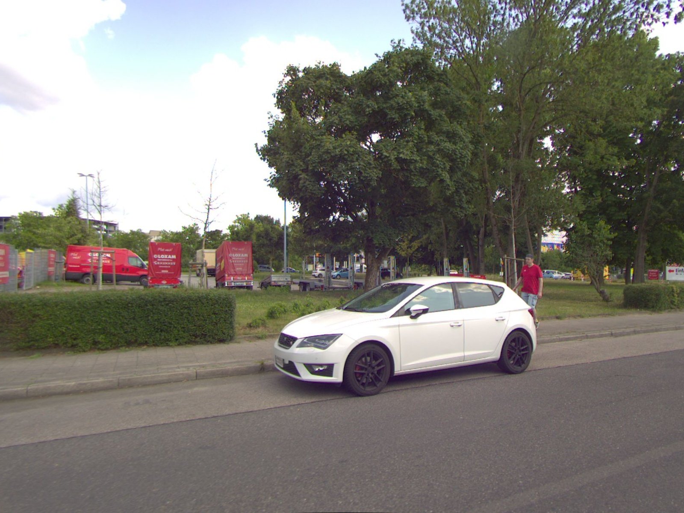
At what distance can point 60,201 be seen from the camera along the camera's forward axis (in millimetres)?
28314

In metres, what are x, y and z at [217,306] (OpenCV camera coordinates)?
(-2.45, 0.95, 8.30)

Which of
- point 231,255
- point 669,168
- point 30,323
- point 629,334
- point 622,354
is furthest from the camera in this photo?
point 669,168

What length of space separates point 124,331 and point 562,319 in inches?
444

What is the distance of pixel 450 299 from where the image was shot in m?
5.96

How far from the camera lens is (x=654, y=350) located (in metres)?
8.00

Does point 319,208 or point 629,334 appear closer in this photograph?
point 629,334

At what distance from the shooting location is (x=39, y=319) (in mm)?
7132

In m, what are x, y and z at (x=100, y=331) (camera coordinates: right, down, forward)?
(-4.32, 1.29, 7.59)

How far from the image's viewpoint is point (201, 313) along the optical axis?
26.8 feet

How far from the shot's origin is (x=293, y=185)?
62.7 ft

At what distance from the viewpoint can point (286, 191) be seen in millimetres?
18533

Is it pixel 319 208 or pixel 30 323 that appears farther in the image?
pixel 319 208

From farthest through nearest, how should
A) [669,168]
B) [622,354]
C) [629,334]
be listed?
[669,168] > [629,334] > [622,354]

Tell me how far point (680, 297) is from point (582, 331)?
10079 millimetres

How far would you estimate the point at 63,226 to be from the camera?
2742 cm

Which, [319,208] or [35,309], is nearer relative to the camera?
[35,309]

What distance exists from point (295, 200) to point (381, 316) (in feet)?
47.2

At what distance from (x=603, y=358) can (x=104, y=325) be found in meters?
8.83

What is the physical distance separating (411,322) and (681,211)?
30553 mm

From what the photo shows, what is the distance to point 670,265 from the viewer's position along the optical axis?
40.0 meters

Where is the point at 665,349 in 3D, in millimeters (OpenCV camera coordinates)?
(6338, 1738, 8127)

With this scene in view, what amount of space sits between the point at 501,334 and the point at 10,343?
26.1ft
